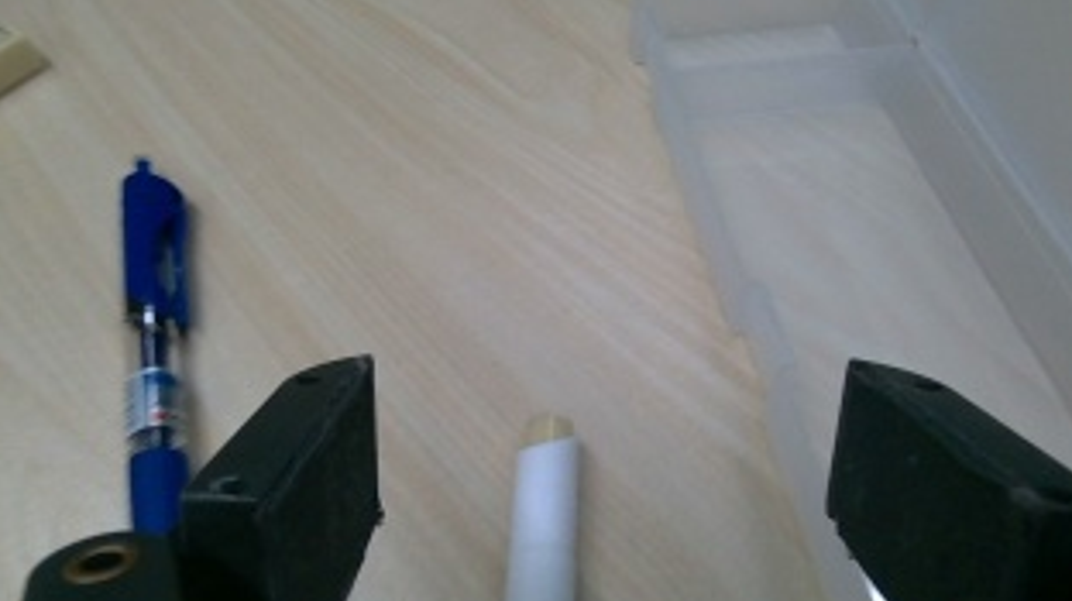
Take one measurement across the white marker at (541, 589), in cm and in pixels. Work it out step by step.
Actual size ~ 1.2 cm
Edges: (507, 587), (573, 591)
Size in pixels = sqrt((573 - 507)**2 + (591 - 587)**2) = 66 px
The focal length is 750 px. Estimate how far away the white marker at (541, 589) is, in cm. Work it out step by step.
Distance = focal length * actual size / size in pixels = 750 * 1.2 / 66 = 13.6 cm
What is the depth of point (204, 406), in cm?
17.1
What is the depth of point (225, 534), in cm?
6.5
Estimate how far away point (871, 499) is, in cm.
9.0
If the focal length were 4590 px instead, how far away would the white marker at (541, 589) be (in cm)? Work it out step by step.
Distance = focal length * actual size / size in pixels = 4590 * 1.2 / 66 = 83.5 cm
